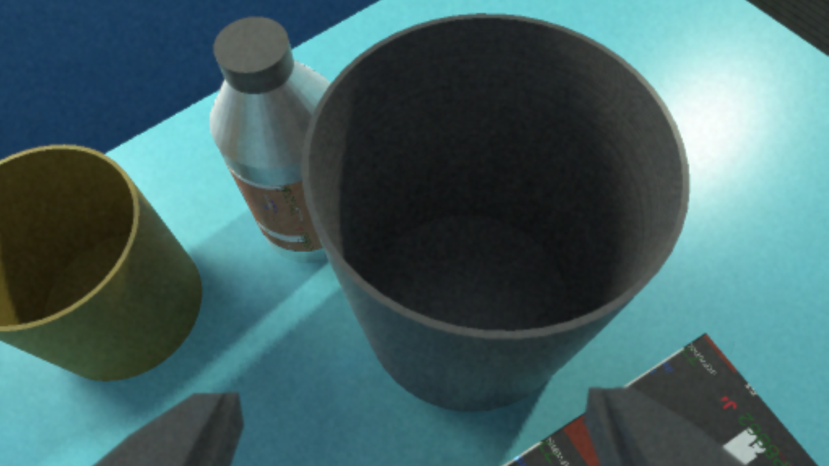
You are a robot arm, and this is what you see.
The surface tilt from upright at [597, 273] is 3°.
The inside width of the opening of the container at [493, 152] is 13 cm.
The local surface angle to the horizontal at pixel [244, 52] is 0°.
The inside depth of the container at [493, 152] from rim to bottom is 15 cm.
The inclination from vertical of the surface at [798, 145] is 90°.
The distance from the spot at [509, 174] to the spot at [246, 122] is 14 cm.
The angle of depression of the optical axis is 63°.
